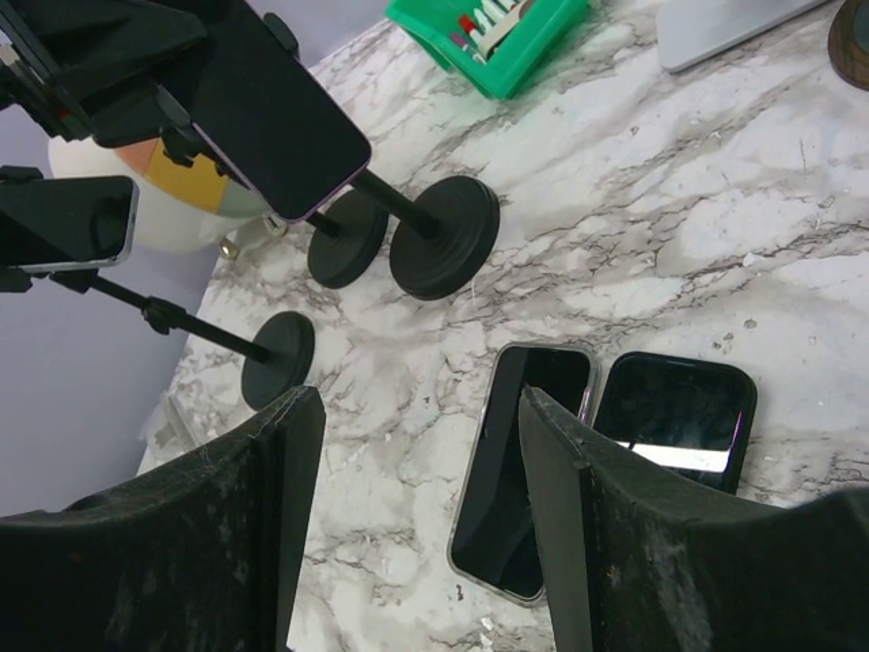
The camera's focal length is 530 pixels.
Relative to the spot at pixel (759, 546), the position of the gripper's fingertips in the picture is higher.
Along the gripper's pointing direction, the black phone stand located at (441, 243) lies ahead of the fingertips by 0.255 metres.
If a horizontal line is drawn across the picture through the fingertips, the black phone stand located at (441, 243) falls above it.
